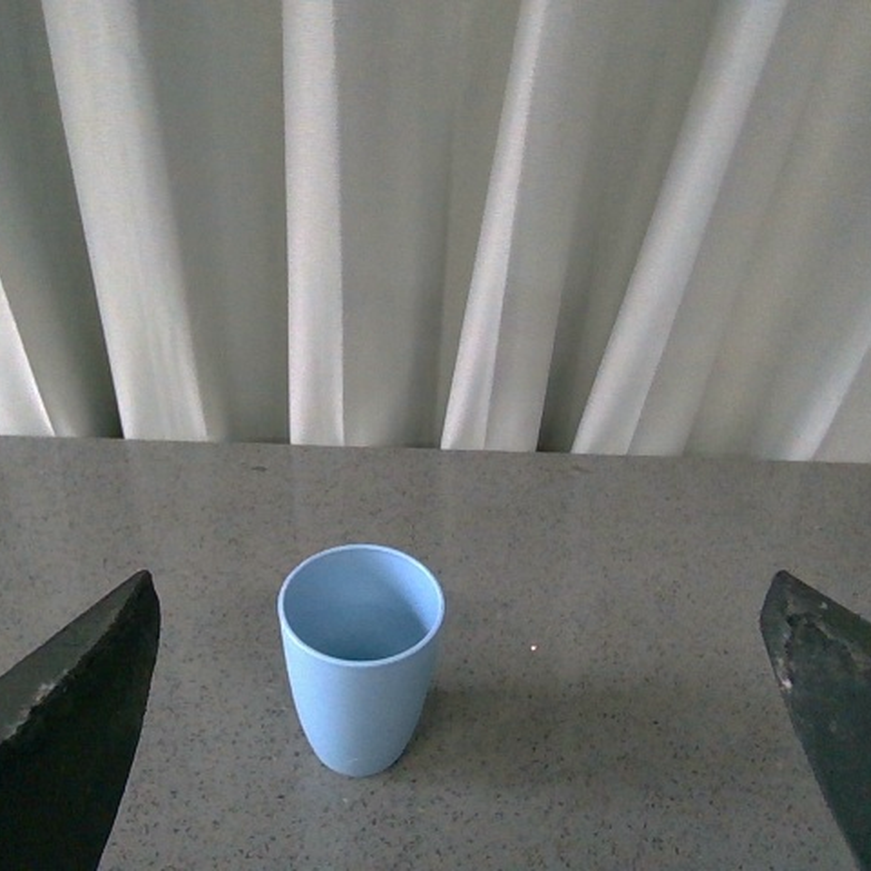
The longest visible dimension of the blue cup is 11.8 cm.
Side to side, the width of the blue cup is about 6.7 cm.
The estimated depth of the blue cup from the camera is 39.1 cm.
